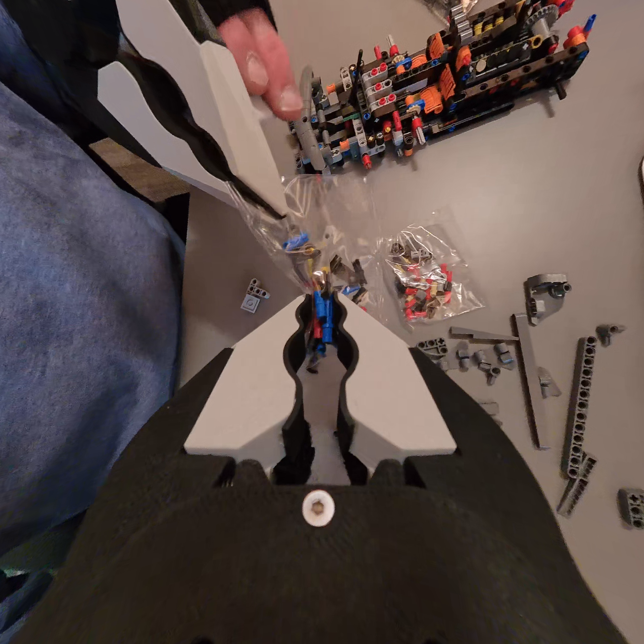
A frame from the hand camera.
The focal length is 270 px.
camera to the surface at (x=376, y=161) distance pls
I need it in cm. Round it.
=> around 27 centimetres
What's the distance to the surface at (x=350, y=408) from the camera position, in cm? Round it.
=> around 7 centimetres
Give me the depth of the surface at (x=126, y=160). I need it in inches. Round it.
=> around 51 inches
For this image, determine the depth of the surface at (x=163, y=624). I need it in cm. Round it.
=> around 4 centimetres
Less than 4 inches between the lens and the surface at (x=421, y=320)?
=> no
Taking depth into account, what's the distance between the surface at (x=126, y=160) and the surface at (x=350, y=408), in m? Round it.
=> around 1.74 metres
